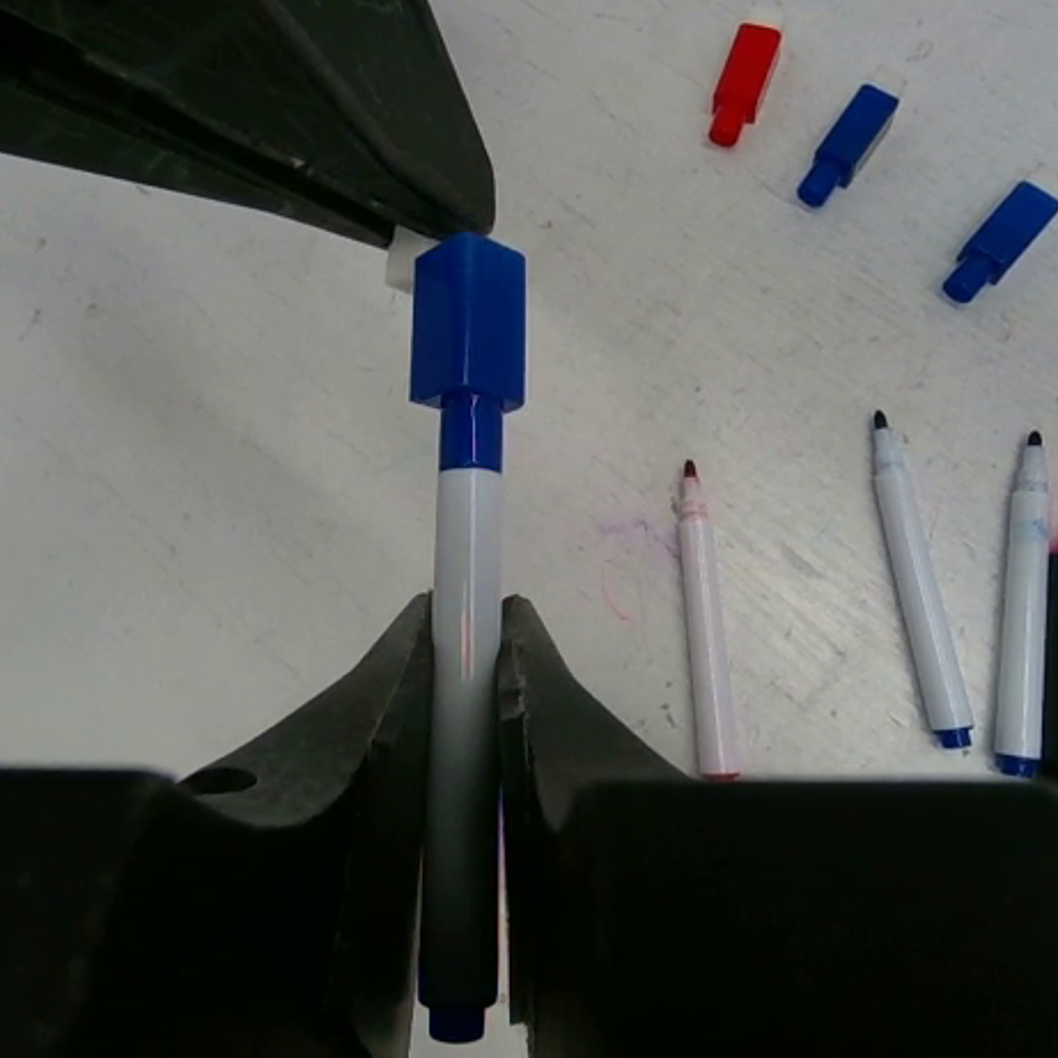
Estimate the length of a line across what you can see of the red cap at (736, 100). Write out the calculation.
Actual size ≈ 3.7 cm
Edges: (721, 145), (763, 24)
Size in pixels = √((763 − 721)² + (145 − 24)²) = 128 px
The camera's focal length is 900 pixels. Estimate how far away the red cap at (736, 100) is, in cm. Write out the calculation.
Distance from the camera = focal length × actual size ÷ size in pixels = 900 × 3.7 ÷ 128 = 26.0 cm
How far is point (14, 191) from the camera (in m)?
0.316
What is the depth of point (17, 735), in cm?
27.9
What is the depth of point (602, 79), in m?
0.278
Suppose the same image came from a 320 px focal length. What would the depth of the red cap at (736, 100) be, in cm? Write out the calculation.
Distance from the camera = focal length × actual size ÷ size in pixels = 320 × 3.7 ÷ 128 = 9.2 cm
